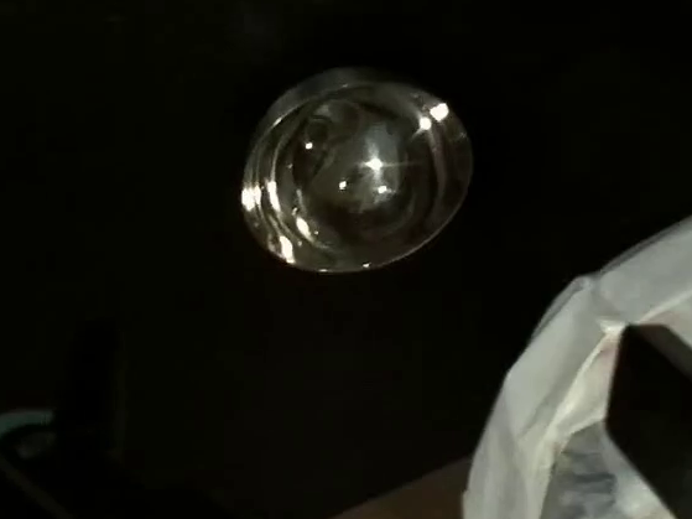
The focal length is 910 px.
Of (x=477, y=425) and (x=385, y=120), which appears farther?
(x=477, y=425)

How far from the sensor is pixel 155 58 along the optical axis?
0.476 meters

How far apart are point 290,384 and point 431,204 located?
0.205 metres

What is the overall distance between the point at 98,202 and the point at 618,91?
30.5cm

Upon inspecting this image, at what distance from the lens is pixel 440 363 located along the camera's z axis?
67.1 cm

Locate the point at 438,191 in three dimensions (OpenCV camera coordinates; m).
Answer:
(0.048, -0.037, 0.511)

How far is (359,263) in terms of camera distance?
52.7cm

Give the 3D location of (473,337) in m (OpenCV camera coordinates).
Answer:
(0.086, 0.055, 0.659)

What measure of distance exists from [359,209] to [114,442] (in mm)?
385

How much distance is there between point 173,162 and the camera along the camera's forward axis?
520 millimetres

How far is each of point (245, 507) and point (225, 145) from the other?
351mm

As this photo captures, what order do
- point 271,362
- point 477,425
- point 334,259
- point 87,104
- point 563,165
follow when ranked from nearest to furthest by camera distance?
point 87,104 < point 334,259 < point 563,165 < point 271,362 < point 477,425

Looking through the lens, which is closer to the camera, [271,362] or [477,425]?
[271,362]

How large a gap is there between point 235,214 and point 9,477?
45.2 cm

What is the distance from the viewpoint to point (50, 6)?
445 mm

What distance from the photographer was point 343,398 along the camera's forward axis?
67.5 centimetres

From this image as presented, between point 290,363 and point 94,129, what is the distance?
23.0 centimetres

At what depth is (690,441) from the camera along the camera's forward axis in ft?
0.477

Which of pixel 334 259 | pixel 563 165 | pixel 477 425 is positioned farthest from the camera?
pixel 477 425

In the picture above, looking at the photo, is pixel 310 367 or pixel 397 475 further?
pixel 397 475

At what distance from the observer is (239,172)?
1.752 ft

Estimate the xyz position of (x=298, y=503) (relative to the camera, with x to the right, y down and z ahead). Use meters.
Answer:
(-0.040, 0.202, 0.753)

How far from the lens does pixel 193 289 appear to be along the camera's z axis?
583mm
